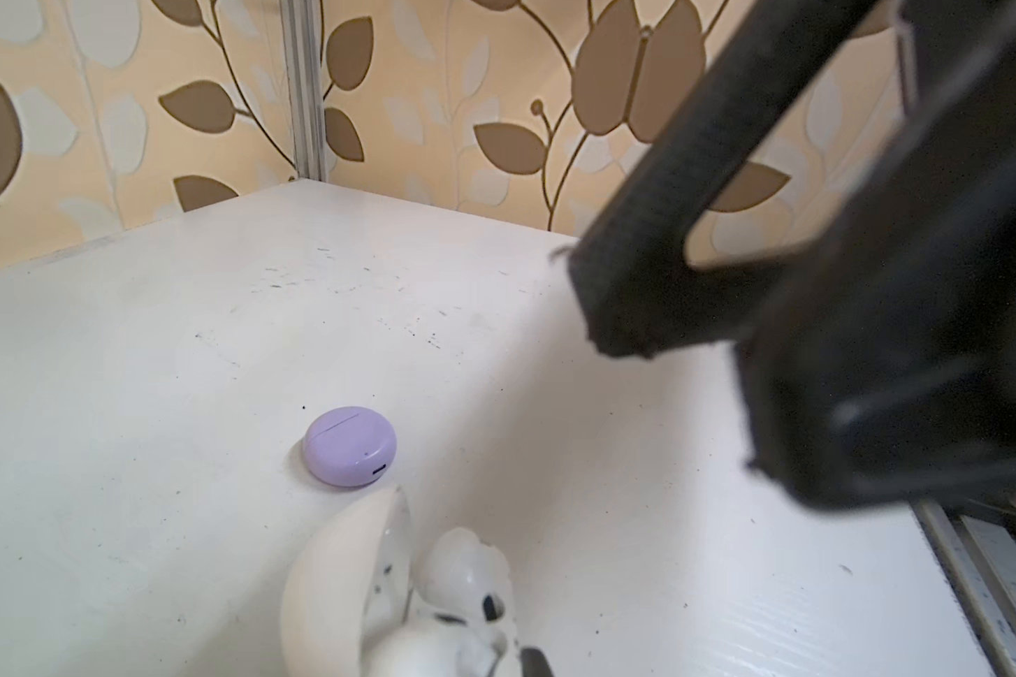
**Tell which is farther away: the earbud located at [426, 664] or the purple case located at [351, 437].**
the purple case

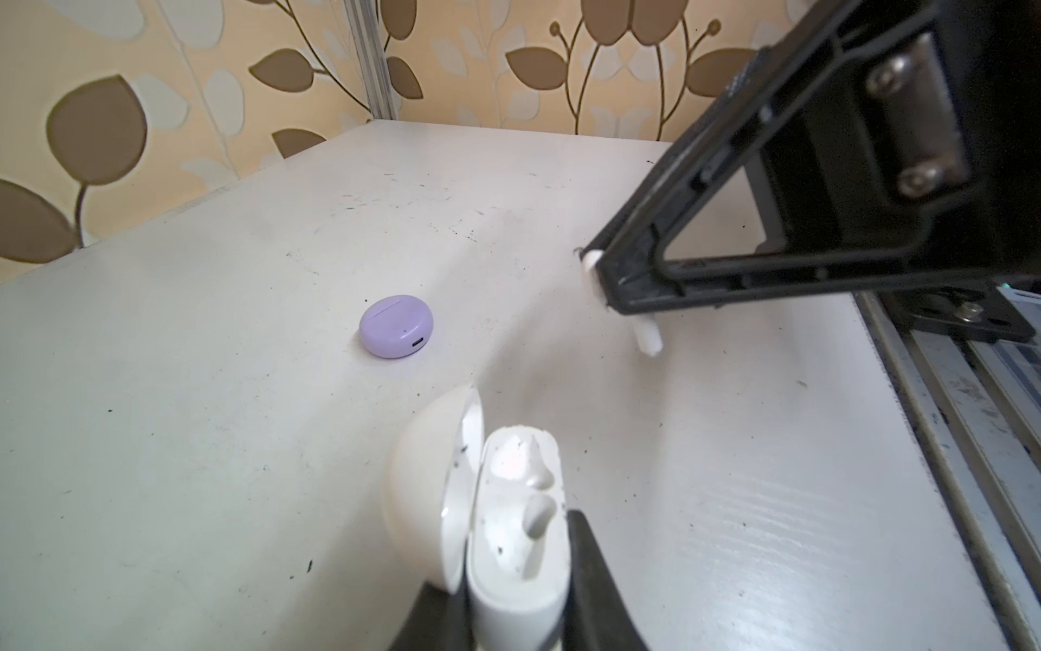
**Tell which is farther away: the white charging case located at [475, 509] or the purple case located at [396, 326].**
the purple case

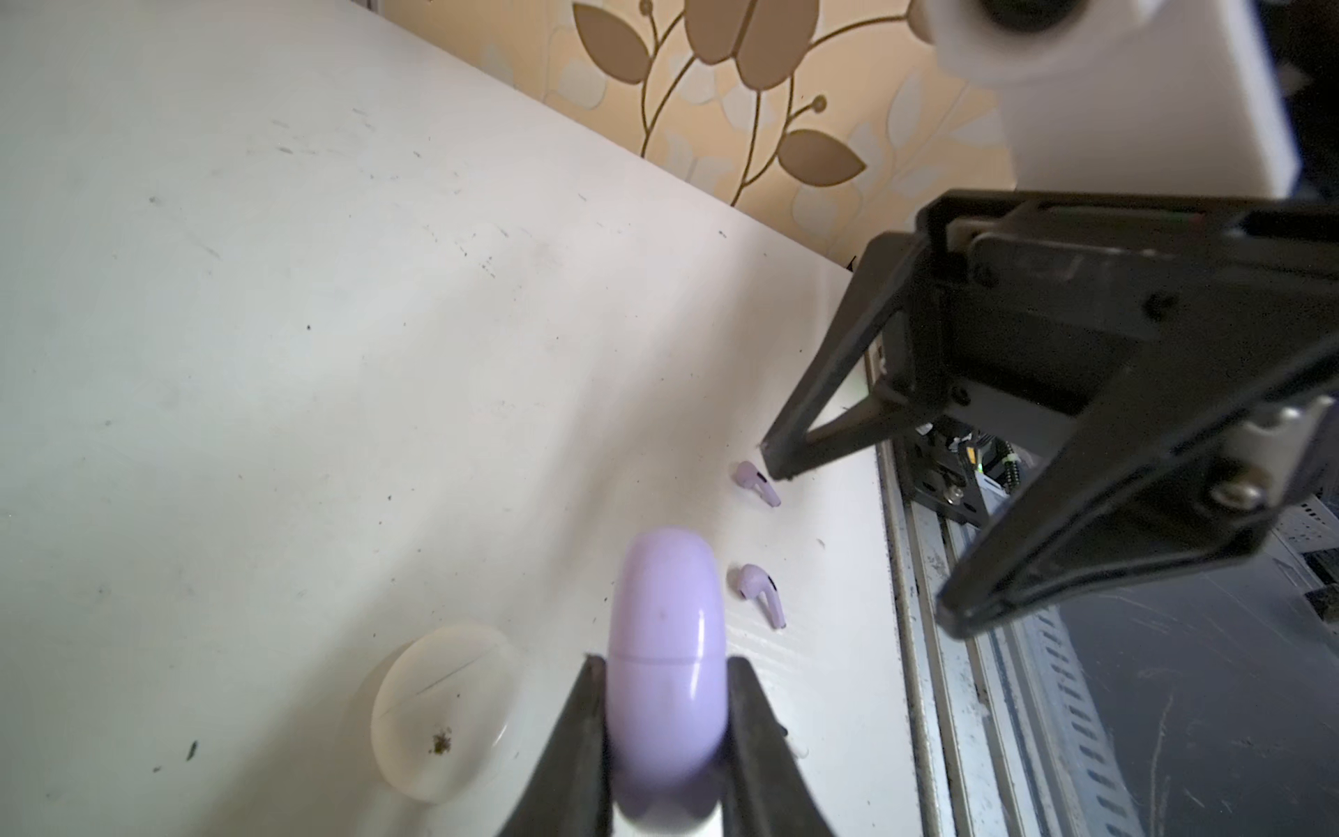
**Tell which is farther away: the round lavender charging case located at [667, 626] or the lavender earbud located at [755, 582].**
the lavender earbud

